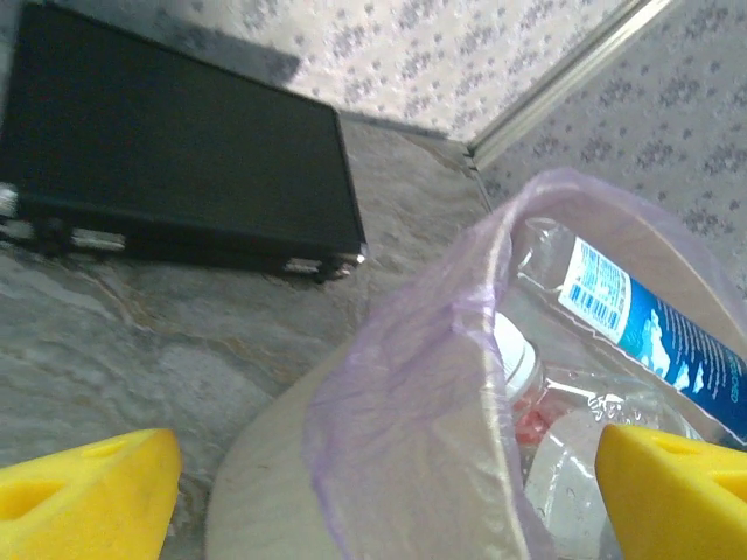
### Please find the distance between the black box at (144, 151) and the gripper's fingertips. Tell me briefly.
approx 13.9 inches

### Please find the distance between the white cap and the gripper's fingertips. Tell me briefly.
approx 2.7 inches

